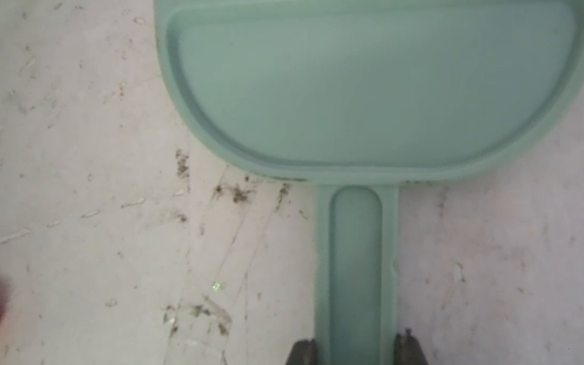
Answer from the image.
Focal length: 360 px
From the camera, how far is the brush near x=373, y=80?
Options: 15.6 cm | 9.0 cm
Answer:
9.0 cm
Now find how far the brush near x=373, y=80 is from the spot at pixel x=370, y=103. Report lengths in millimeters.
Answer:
6 mm
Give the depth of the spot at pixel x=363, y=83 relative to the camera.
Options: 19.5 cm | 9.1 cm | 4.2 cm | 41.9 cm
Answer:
9.1 cm
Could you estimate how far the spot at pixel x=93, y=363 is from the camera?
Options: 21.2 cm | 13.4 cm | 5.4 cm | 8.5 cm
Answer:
13.4 cm
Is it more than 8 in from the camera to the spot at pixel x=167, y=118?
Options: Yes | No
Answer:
No
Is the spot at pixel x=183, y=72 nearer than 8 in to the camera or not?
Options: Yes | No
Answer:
Yes
